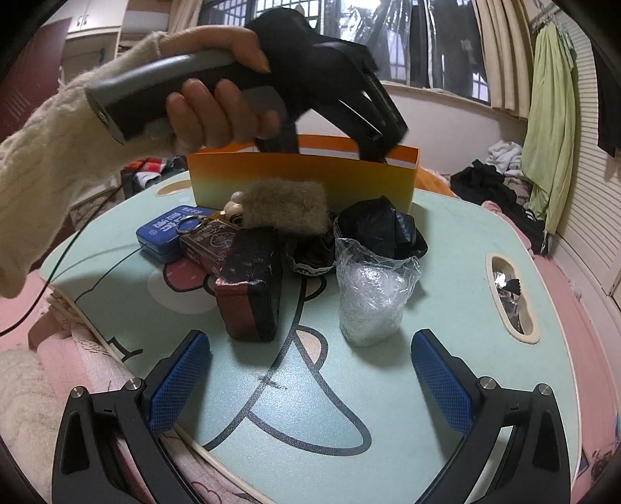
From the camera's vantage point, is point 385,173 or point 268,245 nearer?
point 268,245

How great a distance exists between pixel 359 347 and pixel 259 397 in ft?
0.19

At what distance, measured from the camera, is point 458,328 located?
122mm

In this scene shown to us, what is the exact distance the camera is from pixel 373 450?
0.07m

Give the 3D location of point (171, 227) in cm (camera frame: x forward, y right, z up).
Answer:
(18.5, -12.1, 3.2)

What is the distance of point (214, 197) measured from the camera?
0.23m

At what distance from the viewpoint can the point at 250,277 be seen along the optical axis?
0.331ft

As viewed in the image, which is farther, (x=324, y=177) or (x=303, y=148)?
(x=303, y=148)

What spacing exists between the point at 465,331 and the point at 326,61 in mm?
174

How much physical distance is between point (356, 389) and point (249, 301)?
63mm

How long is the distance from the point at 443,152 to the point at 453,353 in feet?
4.89

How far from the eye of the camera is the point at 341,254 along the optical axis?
129mm

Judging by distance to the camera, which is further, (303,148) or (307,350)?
(303,148)

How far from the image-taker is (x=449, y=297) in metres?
0.14

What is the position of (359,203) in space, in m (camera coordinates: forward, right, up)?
(0.148, 0.032, 0.039)

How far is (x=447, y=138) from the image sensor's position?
112.6cm

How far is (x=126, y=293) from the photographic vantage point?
0.486ft
